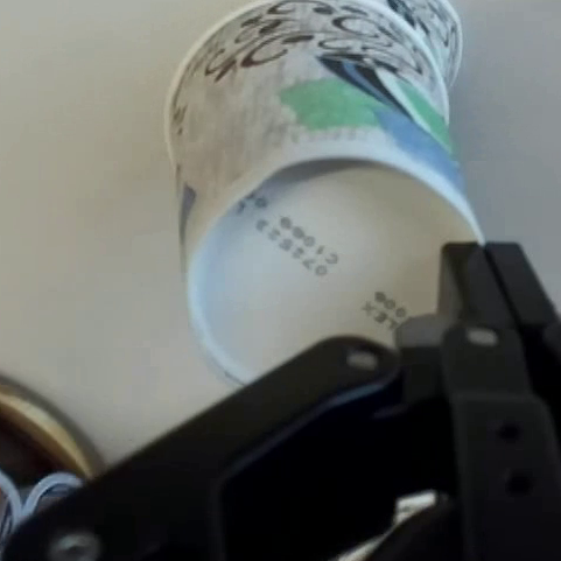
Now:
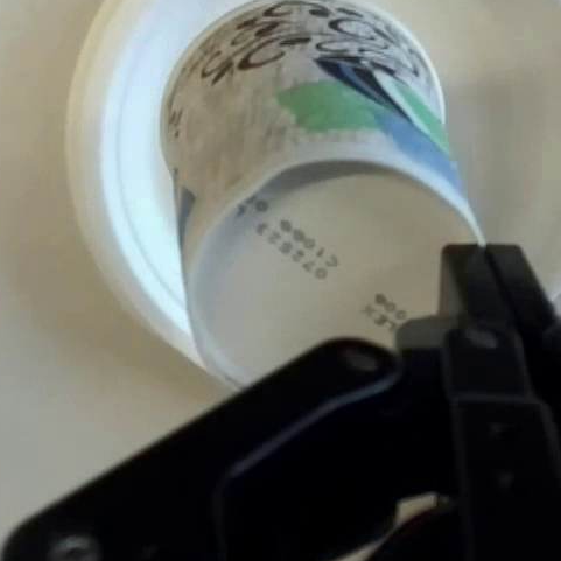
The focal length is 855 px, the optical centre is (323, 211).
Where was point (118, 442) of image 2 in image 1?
out of view
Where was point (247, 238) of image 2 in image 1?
moved
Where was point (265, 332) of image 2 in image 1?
moved
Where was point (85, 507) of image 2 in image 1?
on the gripper
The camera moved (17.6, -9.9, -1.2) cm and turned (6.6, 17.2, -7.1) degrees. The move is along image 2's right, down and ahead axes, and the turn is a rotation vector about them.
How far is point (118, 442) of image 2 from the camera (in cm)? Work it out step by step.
Match in image 1: out of view, so can't triangulate
Depth ≈ 39.3 cm
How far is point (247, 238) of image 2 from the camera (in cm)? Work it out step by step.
Match in image 1: it moved, so can't triangulate
Depth ≈ 17.4 cm
